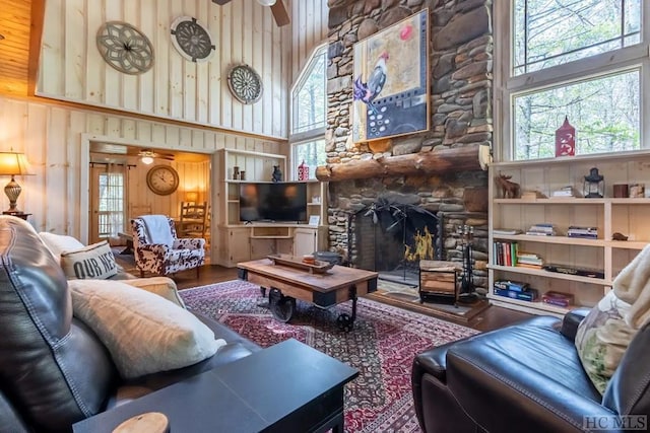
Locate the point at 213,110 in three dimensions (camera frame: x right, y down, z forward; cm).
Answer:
(-188, -181, 547)

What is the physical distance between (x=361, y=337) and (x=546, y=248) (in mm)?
2182

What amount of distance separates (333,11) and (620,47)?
3.78m

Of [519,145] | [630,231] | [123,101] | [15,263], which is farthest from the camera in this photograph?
[123,101]

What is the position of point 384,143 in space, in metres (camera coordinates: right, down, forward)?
(0.81, -1.00, 4.41)

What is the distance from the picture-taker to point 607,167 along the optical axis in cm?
288

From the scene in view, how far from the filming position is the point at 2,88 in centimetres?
375

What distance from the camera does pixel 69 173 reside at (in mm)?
4348

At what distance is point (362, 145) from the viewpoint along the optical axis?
185 inches

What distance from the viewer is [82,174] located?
4.42 m

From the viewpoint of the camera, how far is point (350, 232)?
4871 mm

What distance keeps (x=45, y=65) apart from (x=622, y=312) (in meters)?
5.74

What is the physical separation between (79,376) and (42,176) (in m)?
4.63

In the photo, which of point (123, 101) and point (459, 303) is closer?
point (459, 303)

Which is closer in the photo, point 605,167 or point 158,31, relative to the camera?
point 605,167

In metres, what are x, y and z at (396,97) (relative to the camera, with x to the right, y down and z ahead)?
(0.93, -1.55, 4.21)

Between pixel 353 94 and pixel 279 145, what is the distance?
2285 mm

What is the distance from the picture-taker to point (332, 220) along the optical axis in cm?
517

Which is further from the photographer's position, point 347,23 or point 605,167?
point 347,23

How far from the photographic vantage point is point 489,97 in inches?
137

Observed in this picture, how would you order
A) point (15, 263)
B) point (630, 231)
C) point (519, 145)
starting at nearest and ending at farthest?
point (15, 263), point (630, 231), point (519, 145)

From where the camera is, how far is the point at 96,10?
14.3 ft

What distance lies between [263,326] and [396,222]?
7.96ft
